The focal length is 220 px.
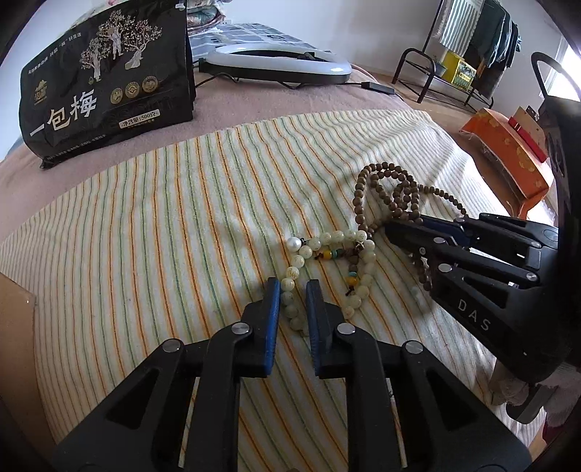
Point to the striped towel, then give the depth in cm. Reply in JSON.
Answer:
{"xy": [163, 218], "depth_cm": 12.8}

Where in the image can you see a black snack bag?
(105, 83)

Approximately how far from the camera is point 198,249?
12.2 cm

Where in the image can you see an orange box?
(508,152)

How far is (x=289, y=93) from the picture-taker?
24.9cm

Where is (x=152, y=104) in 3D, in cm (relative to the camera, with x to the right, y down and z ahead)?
(-13.4, -12.1, 16.1)

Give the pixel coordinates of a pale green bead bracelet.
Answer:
(326, 254)

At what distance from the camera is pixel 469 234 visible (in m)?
0.117

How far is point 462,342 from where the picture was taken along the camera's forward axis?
0.355 feet

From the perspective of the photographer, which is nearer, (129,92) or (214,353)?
(214,353)

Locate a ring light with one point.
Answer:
[279,61]

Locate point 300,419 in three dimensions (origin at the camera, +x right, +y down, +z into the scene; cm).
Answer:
(0.5, 9.4, 8.1)

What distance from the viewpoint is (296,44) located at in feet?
1.768

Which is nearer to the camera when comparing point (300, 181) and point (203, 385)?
point (203, 385)

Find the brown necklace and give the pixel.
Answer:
(385,188)

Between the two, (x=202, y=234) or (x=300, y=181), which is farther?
(x=300, y=181)

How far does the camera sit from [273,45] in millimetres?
362

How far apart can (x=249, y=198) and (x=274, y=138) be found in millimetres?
71

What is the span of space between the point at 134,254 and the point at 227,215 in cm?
6.6

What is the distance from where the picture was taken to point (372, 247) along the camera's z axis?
12.9 cm

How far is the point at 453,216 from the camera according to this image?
169mm

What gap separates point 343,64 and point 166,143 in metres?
0.303

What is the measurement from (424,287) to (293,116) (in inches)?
7.58
